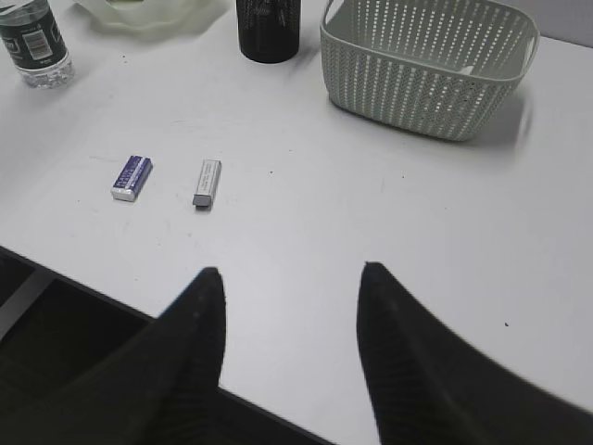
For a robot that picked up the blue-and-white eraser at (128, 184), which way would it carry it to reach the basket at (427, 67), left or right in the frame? Right.
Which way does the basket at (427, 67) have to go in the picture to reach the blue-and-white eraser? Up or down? Down.
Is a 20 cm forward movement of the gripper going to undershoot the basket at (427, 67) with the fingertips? Yes.
